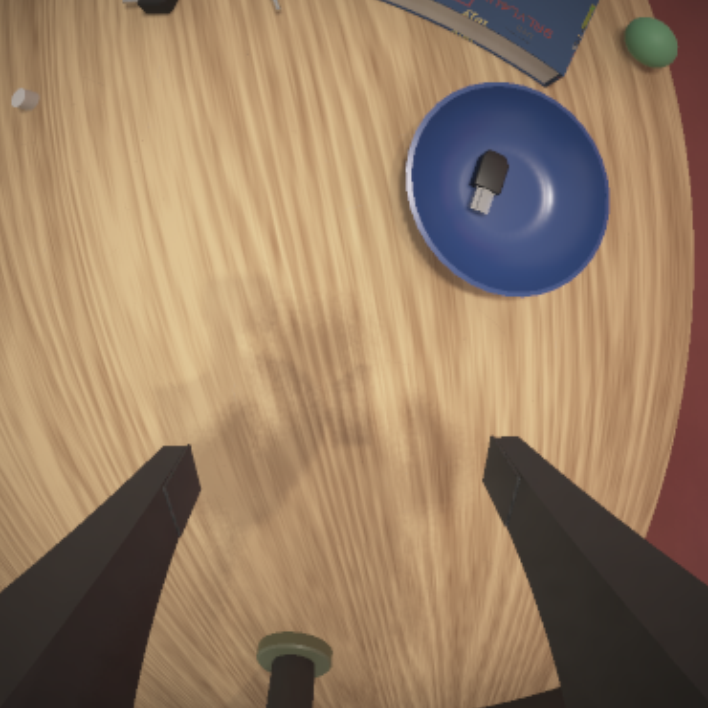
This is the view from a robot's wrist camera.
### Shift the hand to face the plug at (486, 180): how much over and up or down?
(A) 8.9cm left; 8.9cm down
(B) 8.9cm right; 8.9cm up
(C) 8.9cm left; 8.9cm up
(D) 8.9cm right; 8.9cm down
(B)

### how far forward along the gripper's axis is the bowl at (532, 203) relative to the finger tips
(A) 29.4cm
(B) 16.7cm
(C) 51.6cm
(B)

### Along the approach axis, how far is the cap at (25, 100) ahead of the jaws?
(A) 16.8cm
(B) 50.9cm
(C) 29.2cm
(A)

